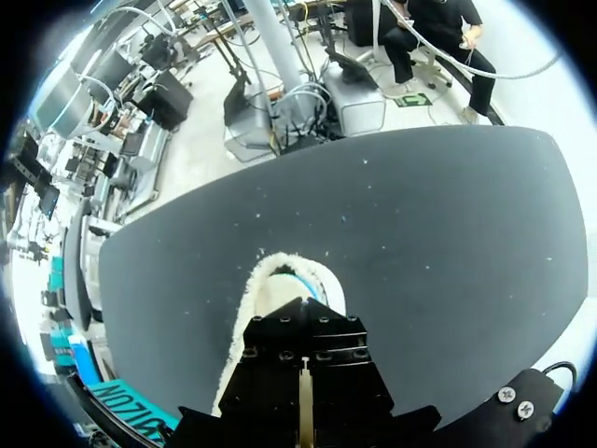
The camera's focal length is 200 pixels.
From the viewpoint of this photo, the spot at pixel (255, 188) is 21.4 centimetres away.
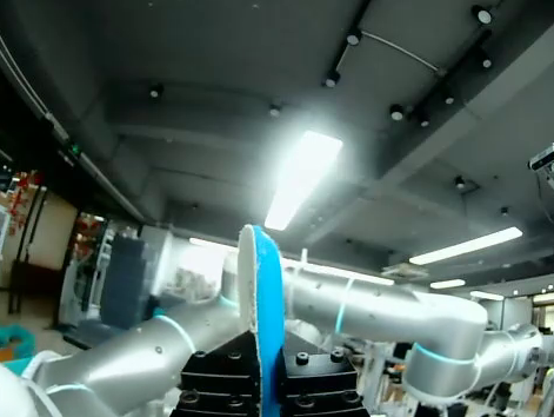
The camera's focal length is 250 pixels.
From the viewpoint of this photo, the spot at pixel (138, 140) is 281.0 centimetres away.
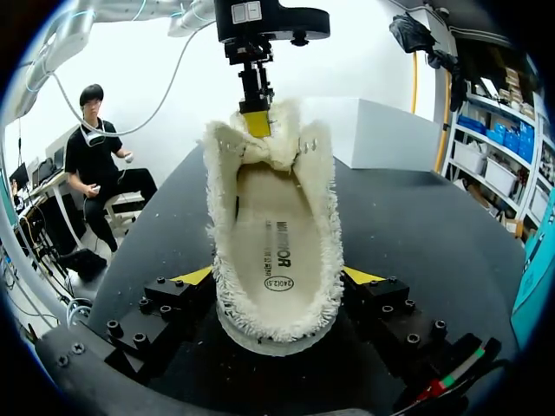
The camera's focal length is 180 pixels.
From the viewpoint of this photo, the spot at pixel (267, 52) is 11.4 centimetres away.
